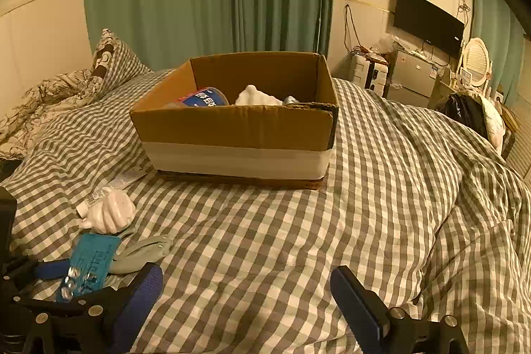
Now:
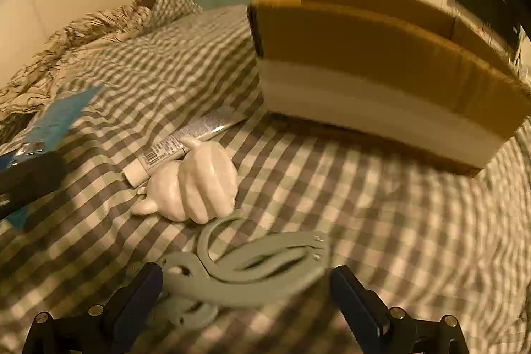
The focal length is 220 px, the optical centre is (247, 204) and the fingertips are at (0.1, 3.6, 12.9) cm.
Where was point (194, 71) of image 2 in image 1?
[124, 139]
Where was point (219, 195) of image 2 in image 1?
[118, 216]
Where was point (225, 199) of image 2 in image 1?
[122, 218]
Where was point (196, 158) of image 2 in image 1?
[108, 197]
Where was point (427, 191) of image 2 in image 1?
[249, 205]
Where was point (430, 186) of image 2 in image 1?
[254, 201]
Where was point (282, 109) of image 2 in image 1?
[159, 168]
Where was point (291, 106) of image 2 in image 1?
[163, 166]
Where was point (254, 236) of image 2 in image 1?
[138, 241]
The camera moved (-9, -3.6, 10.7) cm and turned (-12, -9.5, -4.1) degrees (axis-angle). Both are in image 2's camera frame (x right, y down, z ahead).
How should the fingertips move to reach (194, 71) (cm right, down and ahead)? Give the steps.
In image 1: (124, 139)
Lens distortion: too large to triangulate
Depth by eye ~ 24.0 cm
Right of the camera ~ -6.7 cm
Down from the camera ~ -17.0 cm
Offset = (right, down, depth) - fingertips = (-6.7, -17.0, 24.0) - (0.1, 3.6, 12.9) = (-6.8, -20.6, 11.1) cm
If I closed now, would that point be between the fingertips? no
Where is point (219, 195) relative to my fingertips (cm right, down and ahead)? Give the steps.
In image 1: (118, 216)
Lens distortion: too large to triangulate
Depth by eye ~ 12.6 cm
Right of the camera = (x - centre x) * depth / focal length = (219 - 247) * 12.6 / 220 = -1.6 cm
Down from the camera = (y - centre y) * depth / focal length = (195 - 204) * 12.6 / 220 = -0.5 cm
Offset = (right, down, depth) - fingertips = (-1.6, -0.5, 12.6) - (0.1, 3.6, 12.9) = (-1.7, -4.1, -0.3) cm
If I closed now, would that point be between the fingertips? no
